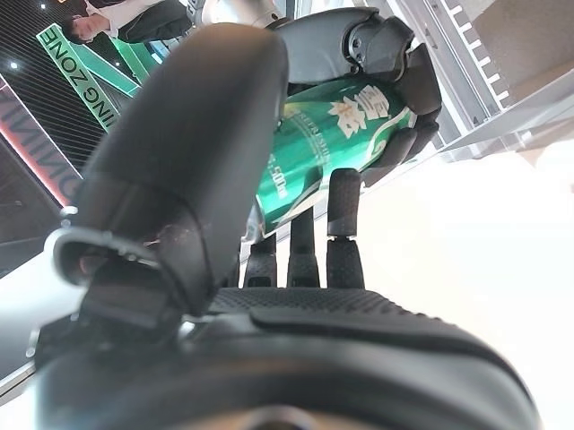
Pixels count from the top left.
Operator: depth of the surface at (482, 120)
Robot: approximately 368 millimetres
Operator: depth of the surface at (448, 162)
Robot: approximately 271 millimetres
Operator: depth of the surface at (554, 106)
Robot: approximately 272 millimetres
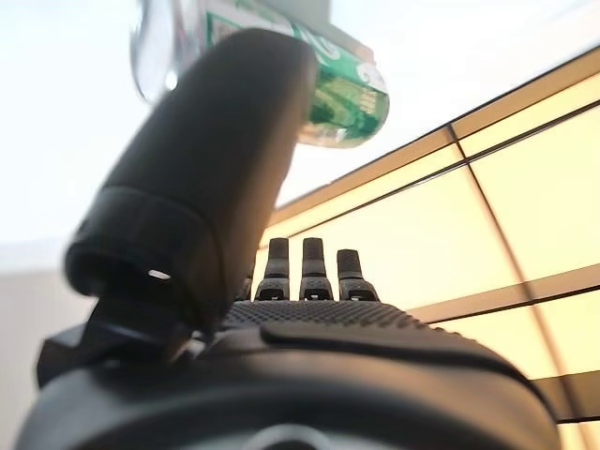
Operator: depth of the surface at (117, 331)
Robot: approximately 51 millimetres
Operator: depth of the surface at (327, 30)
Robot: approximately 177 millimetres
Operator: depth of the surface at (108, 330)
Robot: approximately 52 millimetres
